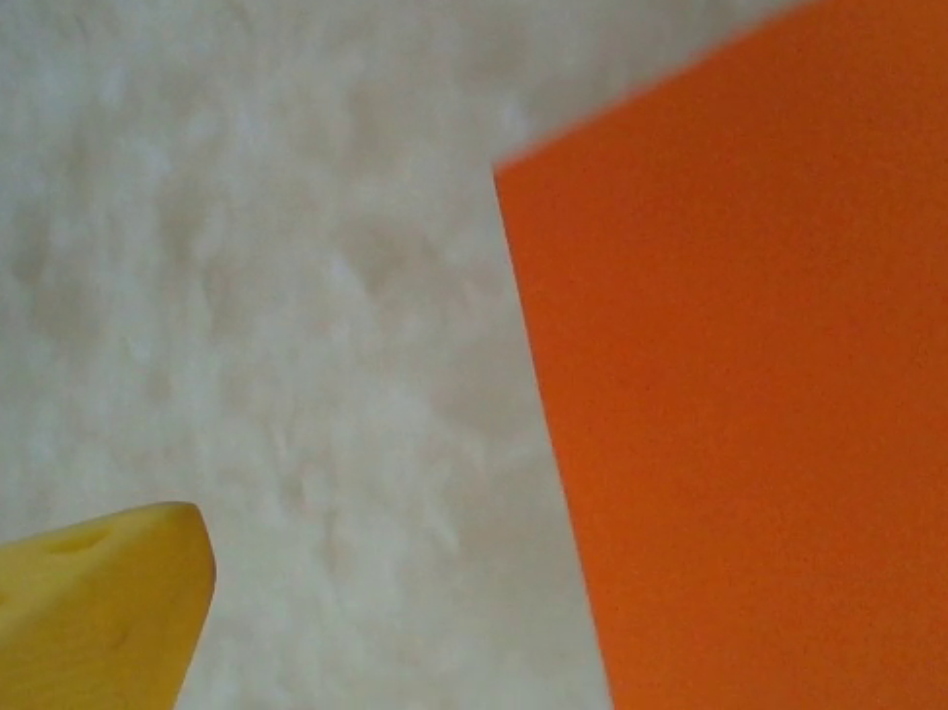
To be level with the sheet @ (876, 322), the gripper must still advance 8.8 centimeters.
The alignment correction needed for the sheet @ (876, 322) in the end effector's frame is 7.0 centimeters right and 2.2 centimeters down.
